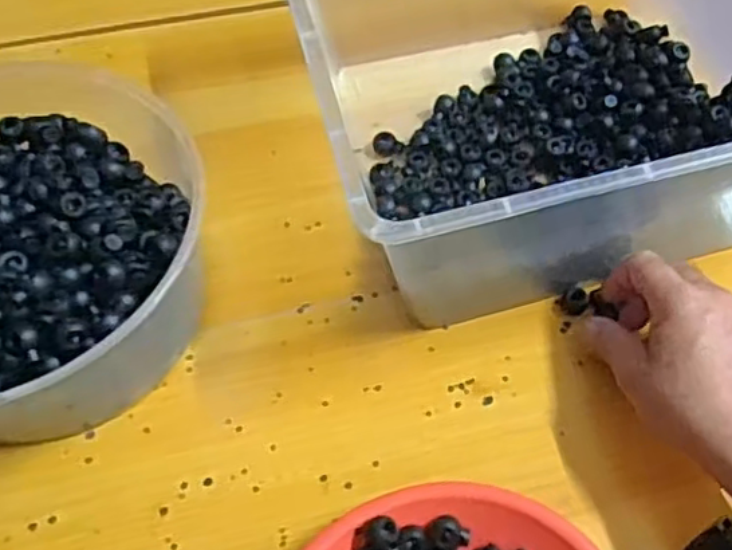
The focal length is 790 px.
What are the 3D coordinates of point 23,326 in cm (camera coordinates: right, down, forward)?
(-17.5, 2.8, 45.7)

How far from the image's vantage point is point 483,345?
19.81 inches

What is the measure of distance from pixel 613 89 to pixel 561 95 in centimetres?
3.9

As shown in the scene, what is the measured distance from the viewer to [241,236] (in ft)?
1.847

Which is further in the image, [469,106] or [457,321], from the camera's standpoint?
[469,106]

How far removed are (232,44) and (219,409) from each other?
12.12 inches

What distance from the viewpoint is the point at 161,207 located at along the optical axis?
1.655ft

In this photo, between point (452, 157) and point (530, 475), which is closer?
point (530, 475)

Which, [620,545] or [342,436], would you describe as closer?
[620,545]

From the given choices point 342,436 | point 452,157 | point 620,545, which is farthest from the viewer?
point 452,157

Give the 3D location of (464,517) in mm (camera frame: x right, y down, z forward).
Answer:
(55, 132, 426)

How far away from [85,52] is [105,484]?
0.351 metres

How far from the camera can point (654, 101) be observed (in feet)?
1.770

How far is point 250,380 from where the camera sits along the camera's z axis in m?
0.509

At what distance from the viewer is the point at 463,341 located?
19.87 inches

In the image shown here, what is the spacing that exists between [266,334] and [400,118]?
0.194 m

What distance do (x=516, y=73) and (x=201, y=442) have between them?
13.67 inches

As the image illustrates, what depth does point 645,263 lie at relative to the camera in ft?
1.457

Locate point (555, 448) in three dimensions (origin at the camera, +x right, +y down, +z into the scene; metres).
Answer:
(0.114, 0.104, 0.461)

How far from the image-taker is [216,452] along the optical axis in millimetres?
487

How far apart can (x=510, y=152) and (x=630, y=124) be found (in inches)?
3.50

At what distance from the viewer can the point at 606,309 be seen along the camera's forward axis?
1.621ft

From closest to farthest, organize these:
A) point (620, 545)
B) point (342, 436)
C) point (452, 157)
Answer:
point (620, 545), point (342, 436), point (452, 157)
